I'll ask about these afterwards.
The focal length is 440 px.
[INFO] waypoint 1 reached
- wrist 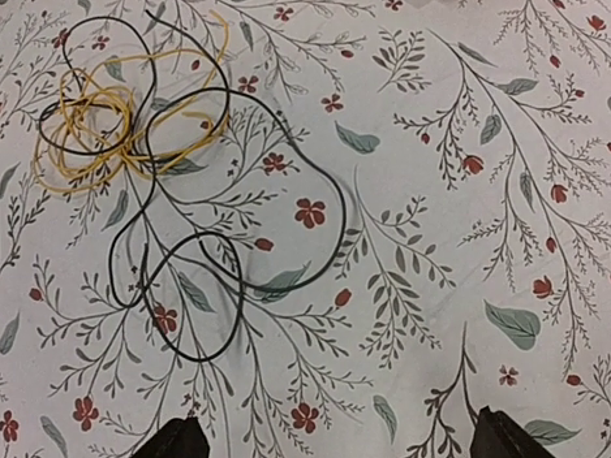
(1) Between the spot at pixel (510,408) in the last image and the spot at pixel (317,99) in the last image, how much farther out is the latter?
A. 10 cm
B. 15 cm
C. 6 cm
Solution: C. 6 cm
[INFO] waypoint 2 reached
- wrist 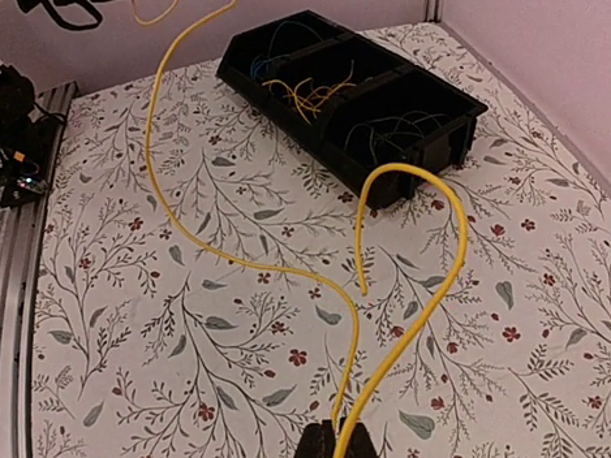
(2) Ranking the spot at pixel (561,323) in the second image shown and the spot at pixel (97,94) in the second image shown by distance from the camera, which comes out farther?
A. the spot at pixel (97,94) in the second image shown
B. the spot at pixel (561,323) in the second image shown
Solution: A. the spot at pixel (97,94) in the second image shown
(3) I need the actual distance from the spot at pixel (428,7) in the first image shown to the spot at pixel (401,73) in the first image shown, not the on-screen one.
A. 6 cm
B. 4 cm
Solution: A. 6 cm
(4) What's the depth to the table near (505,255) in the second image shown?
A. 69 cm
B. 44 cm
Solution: B. 44 cm
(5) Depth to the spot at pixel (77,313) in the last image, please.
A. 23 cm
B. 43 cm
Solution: B. 43 cm
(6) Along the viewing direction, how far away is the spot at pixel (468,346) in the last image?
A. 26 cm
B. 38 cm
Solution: B. 38 cm
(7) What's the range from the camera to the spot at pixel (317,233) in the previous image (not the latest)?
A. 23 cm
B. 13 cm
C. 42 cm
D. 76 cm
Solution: A. 23 cm
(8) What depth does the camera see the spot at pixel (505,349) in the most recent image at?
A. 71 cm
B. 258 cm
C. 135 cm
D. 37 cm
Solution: D. 37 cm
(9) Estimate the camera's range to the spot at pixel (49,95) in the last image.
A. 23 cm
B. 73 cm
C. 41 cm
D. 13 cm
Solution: B. 73 cm
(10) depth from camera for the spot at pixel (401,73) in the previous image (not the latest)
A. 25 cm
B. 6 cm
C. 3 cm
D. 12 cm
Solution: A. 25 cm
